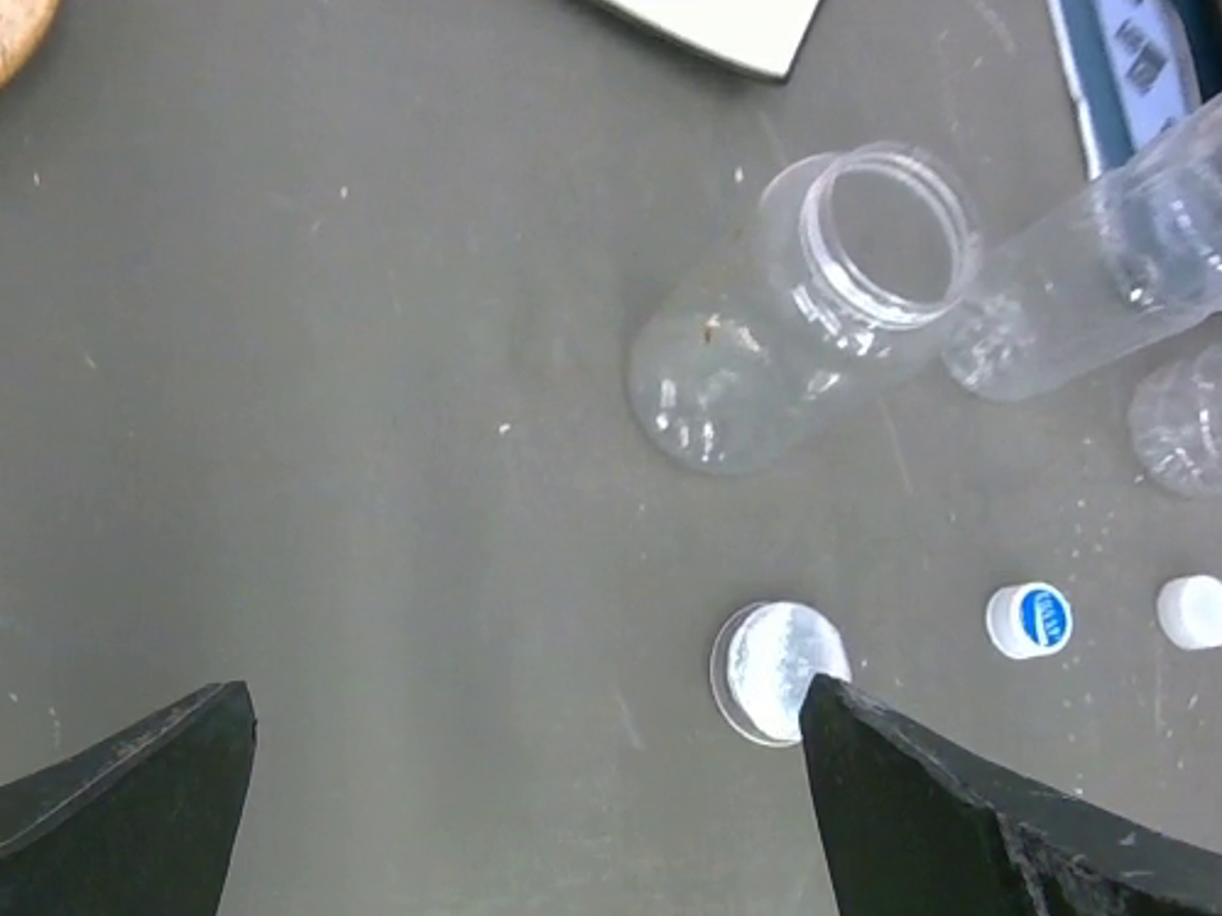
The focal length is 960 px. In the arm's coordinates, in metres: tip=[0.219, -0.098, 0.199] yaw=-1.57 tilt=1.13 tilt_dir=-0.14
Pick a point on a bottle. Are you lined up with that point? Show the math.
Bottle: pixel (824, 302)
Spot straight below the gripper: (373, 762)
Offset right in the picture ~ 0.106 m
Offset up in the picture ~ 0.123 m
Picture right, in the arm's axes = (cos(yaw), sin(yaw)) = (cos(-1.57), sin(-1.57)) = (0.001, -1.000)
Picture up, in the arm's axes = (-sin(yaw), cos(yaw)) = (1.000, 0.001)
Move = offset right * picture right + offset up * picture up = 0.106 * (0.001, -1.000) + 0.123 * (1.000, 0.001) = (0.123, -0.106) m
Target = tip + move = (0.219, -0.098) + (0.123, -0.106) = (0.342, -0.204) m
Length of the move = sqrt(0.123**2 + (-0.106)**2) = 0.162 m
Lined up (within 0.02 m)? 0.162 >= 0.02, so no
